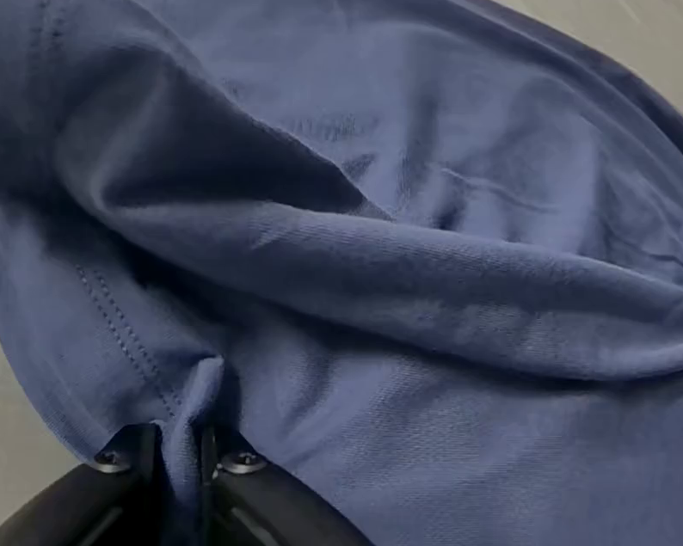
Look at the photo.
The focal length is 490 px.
- closer one? the spot at (422, 410) / the spot at (544, 64)
= spot at (422, 410)
- Order the spot at (508, 348) and the spot at (412, 454) by distance to the camera: which is closest?
= spot at (412, 454)
- depth check: the spot at (303, 440) beyond the spot at (578, 68)? Write 1 for yes and 0 for no.
= 0
- What distance is the spot at (292, 326) from the camera at (inches)? Just the number.
= 5.8
- Calculate the distance from the spot at (303, 440) to the spot at (422, 410). (Unit: inches) Just the number.
= 1.5
